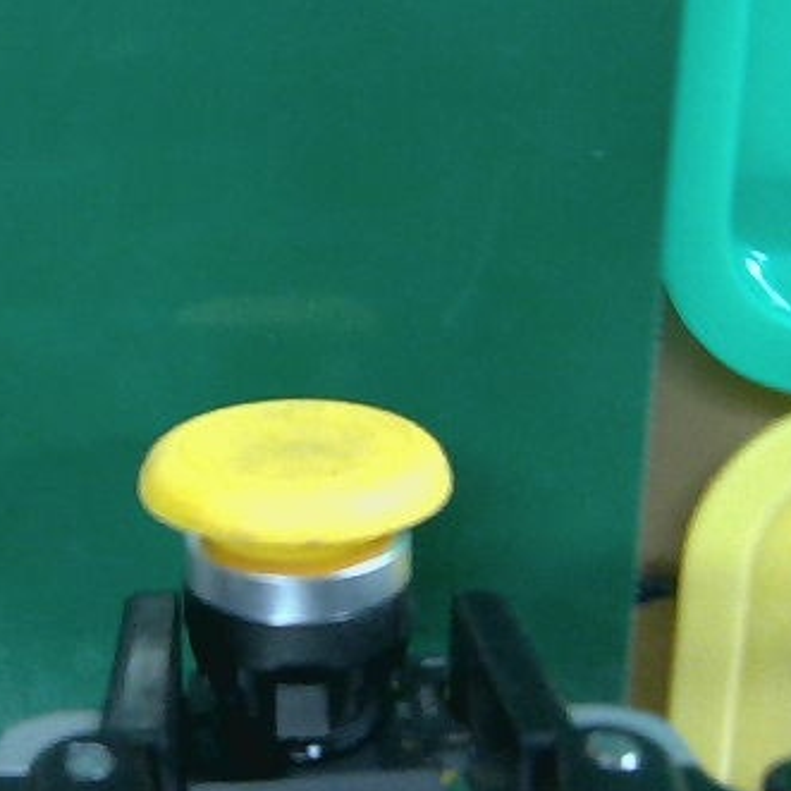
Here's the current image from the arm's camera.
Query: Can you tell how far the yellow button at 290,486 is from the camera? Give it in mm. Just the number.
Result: 142
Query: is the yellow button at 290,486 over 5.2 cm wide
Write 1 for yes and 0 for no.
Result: 0
